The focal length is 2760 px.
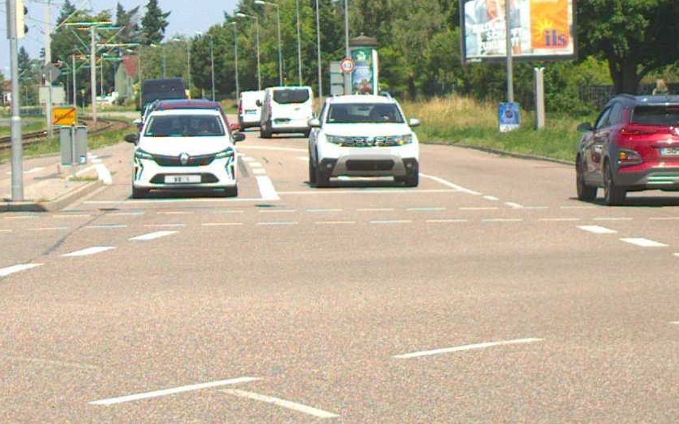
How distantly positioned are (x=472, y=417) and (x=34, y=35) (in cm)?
2762

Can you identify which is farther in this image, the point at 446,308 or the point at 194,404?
the point at 446,308

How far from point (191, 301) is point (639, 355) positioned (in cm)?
559

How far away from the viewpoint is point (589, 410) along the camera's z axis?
1353 centimetres

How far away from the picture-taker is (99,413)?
44.6 ft

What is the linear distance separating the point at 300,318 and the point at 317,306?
3.49 feet

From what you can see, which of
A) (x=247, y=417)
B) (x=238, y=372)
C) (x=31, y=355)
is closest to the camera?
(x=247, y=417)

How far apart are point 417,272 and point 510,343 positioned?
6927mm

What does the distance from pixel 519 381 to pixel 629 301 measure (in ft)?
18.5

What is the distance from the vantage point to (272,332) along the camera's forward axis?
60.0 feet

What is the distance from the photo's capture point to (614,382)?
14.8m

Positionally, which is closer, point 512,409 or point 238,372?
point 512,409

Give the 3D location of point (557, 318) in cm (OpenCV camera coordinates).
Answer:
(149, 73, 1913)

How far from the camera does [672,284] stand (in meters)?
22.3

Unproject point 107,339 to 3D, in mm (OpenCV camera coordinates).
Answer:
(-1492, 817, 17761)

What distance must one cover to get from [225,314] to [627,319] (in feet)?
9.42

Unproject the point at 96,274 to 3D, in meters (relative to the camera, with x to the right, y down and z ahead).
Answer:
(-2.14, 0.55, 24.32)

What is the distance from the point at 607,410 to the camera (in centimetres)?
1345

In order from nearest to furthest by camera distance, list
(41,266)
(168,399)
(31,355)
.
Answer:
(168,399)
(31,355)
(41,266)

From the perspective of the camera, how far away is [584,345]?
56.1ft

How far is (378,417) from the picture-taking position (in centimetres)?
1321

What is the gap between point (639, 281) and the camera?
2234cm

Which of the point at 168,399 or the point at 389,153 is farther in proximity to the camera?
the point at 389,153
